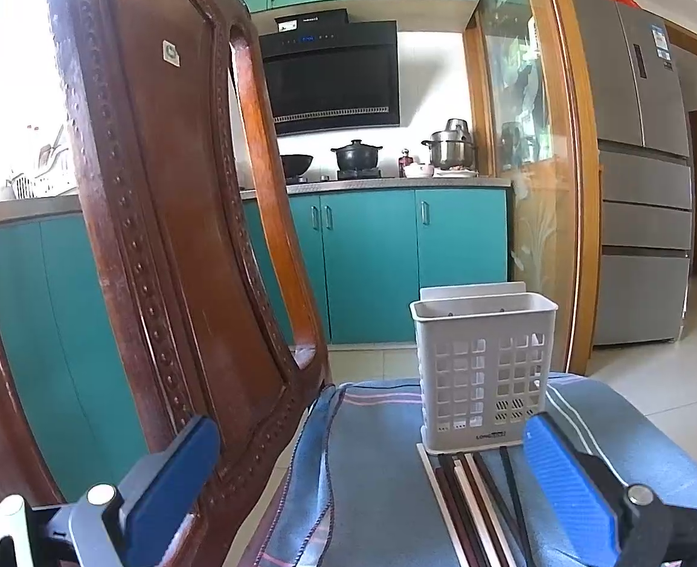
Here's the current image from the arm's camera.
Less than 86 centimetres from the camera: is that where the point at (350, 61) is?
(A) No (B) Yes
A
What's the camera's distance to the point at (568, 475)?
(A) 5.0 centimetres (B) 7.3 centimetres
B
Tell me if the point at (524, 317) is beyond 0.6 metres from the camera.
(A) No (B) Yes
A
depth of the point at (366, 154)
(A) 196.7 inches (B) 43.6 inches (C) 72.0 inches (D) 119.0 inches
C
